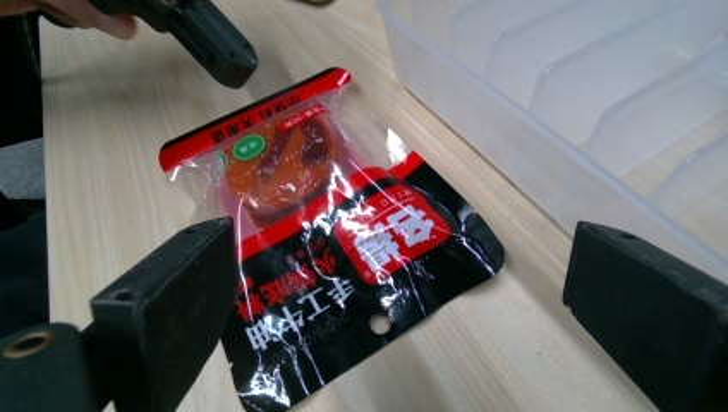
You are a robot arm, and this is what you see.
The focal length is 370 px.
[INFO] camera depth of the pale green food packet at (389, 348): Can't see any pale green food packet
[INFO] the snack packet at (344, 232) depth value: 16.1 centimeters
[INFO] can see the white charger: No
